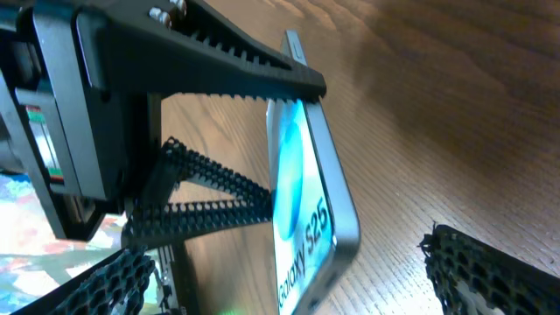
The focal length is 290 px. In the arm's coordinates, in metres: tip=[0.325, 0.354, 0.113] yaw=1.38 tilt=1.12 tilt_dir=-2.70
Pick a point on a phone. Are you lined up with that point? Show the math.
Phone: pixel (316, 223)
Going straight down, the gripper lands at: (290, 260)
Offset right in the image ≈ 0.023 m
Offset up in the image ≈ 0.009 m
Image right, in the arm's axes = (cos(yaw), sin(yaw)) = (cos(1.38), sin(1.38)) = (0.190, 0.982)
Image up, in the arm's axes = (-sin(yaw), cos(yaw)) = (-0.982, 0.190)
Move = offset right * image right + offset up * image up = 0.023 * (0.190, 0.982) + 0.009 * (-0.982, 0.190) = (-0.004, 0.024) m
New position = tip + move = (0.325, 0.354) + (-0.004, 0.024) = (0.321, 0.378) m
Length of the move = sqrt((-0.004)^2 + 0.024^2) = 0.024 m
Lined up (within 0.02 m)? 0.024 >= 0.02, so no
